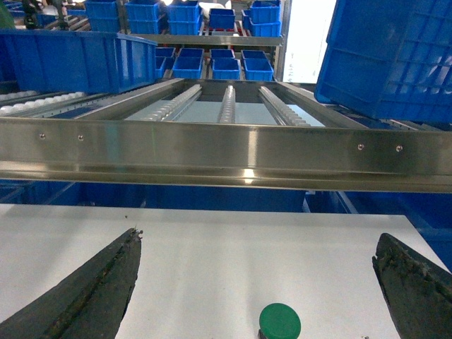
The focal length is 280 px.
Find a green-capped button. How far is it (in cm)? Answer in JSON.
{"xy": [280, 320], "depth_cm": 26.5}
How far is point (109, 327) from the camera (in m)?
0.08
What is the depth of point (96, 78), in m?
0.87
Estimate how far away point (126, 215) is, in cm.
49.6
